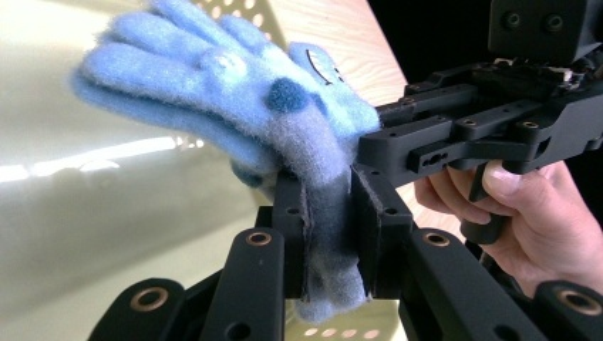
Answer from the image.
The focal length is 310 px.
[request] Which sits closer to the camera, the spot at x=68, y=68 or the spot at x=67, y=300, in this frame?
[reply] the spot at x=67, y=300
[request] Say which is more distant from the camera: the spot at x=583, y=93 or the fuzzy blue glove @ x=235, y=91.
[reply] the spot at x=583, y=93
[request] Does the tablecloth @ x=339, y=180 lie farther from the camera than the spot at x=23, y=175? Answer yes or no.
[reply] not found
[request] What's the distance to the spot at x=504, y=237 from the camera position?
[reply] approximately 8.1 inches
